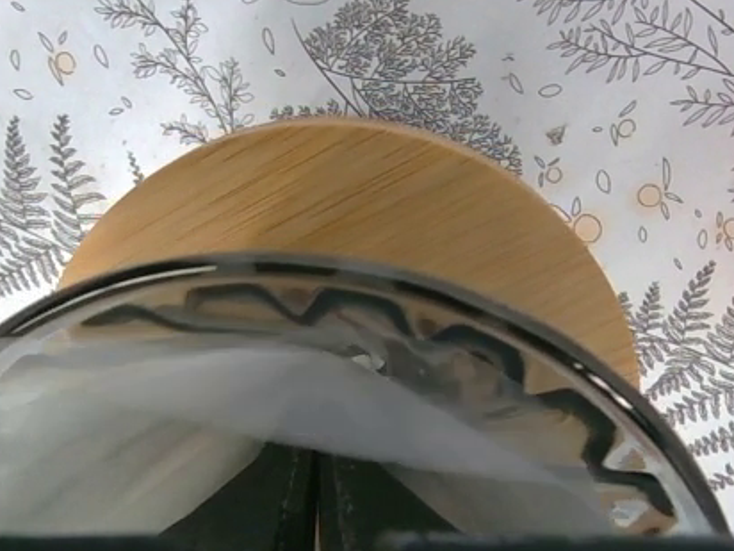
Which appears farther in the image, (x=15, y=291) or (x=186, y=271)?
(x=15, y=291)

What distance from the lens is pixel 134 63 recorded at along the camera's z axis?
25.5 centimetres

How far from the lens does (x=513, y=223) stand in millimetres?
122

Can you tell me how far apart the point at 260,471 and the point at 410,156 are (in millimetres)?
57

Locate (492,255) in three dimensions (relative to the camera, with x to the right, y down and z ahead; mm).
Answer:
(22, -3, 123)

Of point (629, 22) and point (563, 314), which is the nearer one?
point (563, 314)

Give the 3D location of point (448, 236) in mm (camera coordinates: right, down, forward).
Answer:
(14, -7, 122)

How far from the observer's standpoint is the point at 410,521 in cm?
7.8

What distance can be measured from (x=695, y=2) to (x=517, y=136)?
69 millimetres

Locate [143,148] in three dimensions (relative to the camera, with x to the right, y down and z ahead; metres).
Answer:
(-0.085, -0.048, 0.265)

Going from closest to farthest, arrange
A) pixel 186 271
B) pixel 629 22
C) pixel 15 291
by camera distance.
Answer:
pixel 186 271 → pixel 629 22 → pixel 15 291

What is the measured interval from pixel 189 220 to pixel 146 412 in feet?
0.114

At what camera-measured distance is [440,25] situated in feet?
0.812

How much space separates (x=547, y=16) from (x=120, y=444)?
203mm

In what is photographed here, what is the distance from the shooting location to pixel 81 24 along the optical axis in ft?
0.825

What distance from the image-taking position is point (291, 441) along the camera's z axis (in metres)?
0.112

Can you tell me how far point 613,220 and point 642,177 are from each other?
18 mm

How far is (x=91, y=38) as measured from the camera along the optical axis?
253 millimetres

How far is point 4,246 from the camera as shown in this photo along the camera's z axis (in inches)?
11.03

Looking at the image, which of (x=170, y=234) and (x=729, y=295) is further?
(x=729, y=295)

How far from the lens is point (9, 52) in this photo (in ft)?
0.838

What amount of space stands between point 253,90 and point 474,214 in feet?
0.520

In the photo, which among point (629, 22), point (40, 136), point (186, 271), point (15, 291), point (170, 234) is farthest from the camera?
point (15, 291)
